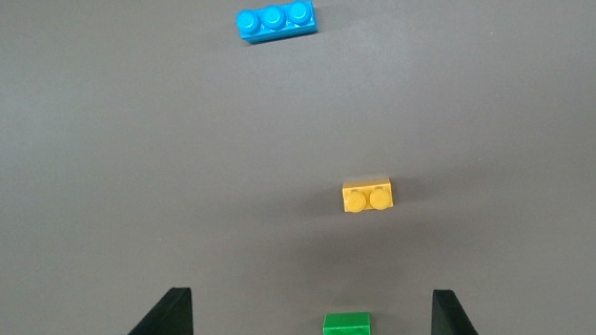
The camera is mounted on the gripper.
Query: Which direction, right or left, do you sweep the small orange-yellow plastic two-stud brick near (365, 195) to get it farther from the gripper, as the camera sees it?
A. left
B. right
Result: B
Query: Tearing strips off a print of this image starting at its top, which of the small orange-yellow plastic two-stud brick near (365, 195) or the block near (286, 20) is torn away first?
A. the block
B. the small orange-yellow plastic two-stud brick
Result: A
